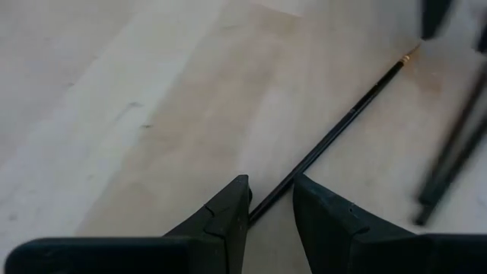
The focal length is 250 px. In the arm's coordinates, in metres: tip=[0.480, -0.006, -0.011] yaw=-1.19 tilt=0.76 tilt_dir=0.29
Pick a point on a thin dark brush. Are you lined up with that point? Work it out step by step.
Thin dark brush: at (335, 133)
Where the gripper would land if it went straight down: (268, 182)
Gap right in the picture ≈ 0.033 m
Gap up in the picture ≈ 0.023 m
Picture right, in the arm's axes = (cos(yaw), sin(yaw)) = (cos(-1.19), sin(-1.19)) = (0.372, -0.928)
Picture up, in the arm's axes = (-sin(yaw), cos(yaw)) = (0.928, 0.372)
Move = gap right · picture right + gap up · picture up = 0.033 · (0.372, -0.928) + 0.023 · (0.928, 0.372) = (0.034, -0.022) m
Goal = tip + move = (0.480, -0.006) + (0.034, -0.022) = (0.514, -0.028) m
Length of the move = √(0.034² + (-0.022)²) = 0.040 m
Lined up (within 0.02 m)? 0.040 ≥ 0.02, so no
